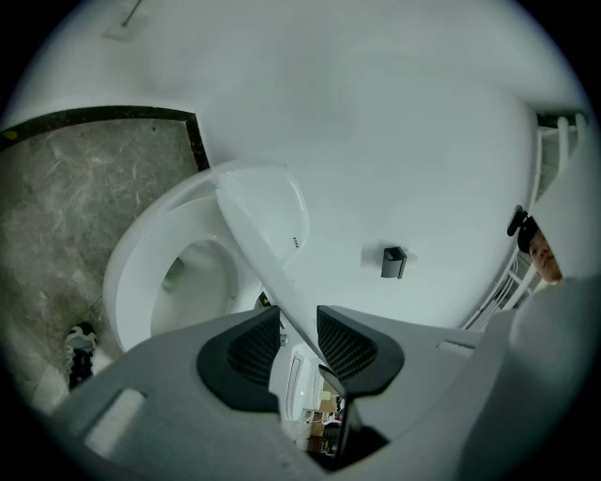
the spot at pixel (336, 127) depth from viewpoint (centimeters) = 52.4
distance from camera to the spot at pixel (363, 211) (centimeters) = 70.1
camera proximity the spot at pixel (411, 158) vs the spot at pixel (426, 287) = spot at pixel (411, 158)
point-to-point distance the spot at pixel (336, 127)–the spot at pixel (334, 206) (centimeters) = 37.8
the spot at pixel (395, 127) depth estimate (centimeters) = 46.8
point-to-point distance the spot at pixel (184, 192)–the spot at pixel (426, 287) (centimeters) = 149.1
